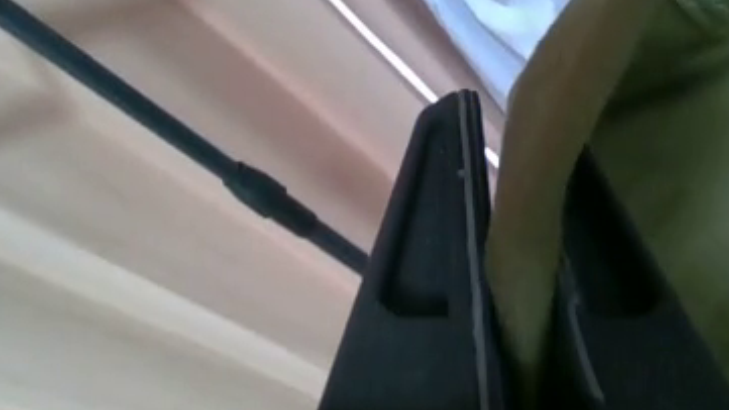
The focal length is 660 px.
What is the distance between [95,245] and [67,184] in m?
0.08

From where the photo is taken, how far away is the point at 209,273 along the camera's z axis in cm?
84.5

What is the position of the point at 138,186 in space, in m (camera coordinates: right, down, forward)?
(-0.237, -0.022, 0.729)

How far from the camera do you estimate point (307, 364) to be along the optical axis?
1.02m

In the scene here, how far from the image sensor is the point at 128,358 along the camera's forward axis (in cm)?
86.8

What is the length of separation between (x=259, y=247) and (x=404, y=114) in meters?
0.25

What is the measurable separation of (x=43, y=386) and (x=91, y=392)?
0.06 meters

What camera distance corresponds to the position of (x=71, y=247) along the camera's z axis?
735 mm

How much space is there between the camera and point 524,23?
0.65 m

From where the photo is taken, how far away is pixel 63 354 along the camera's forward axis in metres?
0.83

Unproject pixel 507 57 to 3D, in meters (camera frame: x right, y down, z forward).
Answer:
(0.162, -0.168, 0.724)

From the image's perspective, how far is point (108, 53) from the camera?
619mm

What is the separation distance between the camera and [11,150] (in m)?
0.65

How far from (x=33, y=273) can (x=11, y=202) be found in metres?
0.09

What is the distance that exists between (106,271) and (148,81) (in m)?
0.24

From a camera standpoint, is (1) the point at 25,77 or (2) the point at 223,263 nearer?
(1) the point at 25,77

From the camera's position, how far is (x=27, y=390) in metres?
0.85

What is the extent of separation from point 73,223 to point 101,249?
46 mm

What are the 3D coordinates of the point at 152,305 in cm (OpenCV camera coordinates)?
(-24.7, 11.6, 82.5)
